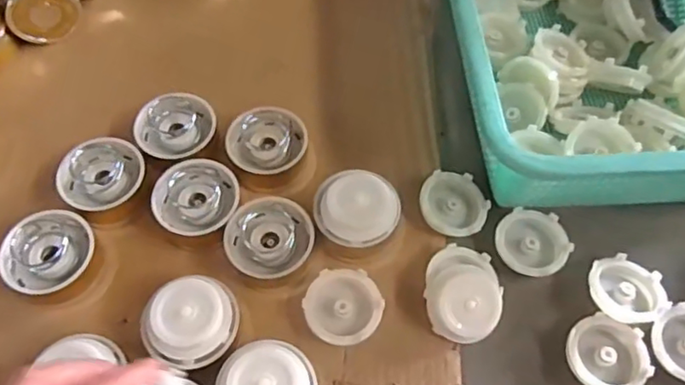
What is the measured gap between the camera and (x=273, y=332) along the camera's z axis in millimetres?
457

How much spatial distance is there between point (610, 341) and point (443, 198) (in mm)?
169

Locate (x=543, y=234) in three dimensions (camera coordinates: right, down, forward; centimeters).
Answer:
(16.6, 3.5, 50.2)

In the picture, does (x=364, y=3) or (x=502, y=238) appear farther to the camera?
(x=364, y=3)

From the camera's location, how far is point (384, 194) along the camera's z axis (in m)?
0.458

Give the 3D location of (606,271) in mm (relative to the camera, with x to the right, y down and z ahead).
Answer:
(208, 62, 478)

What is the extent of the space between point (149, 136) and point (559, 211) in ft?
1.157

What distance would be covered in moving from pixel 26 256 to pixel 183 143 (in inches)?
5.80

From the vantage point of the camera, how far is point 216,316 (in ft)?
1.359

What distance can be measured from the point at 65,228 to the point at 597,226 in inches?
16.88

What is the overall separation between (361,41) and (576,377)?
36.3 centimetres

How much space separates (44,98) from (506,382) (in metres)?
0.476

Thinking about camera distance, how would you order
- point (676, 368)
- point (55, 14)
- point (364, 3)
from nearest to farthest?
point (676, 368) → point (55, 14) → point (364, 3)

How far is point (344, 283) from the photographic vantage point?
46.1 centimetres

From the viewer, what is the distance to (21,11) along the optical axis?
555 millimetres

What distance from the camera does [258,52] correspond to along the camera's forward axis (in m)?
0.595

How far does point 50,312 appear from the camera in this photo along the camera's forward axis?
0.463 meters

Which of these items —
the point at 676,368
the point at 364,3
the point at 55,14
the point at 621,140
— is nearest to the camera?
the point at 676,368

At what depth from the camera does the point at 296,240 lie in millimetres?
467

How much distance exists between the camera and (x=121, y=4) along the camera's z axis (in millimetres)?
621

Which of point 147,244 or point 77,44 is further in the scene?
point 77,44

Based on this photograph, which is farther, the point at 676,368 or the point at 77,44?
the point at 77,44

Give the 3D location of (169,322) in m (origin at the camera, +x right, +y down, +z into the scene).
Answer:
(-0.117, 0.088, 0.409)
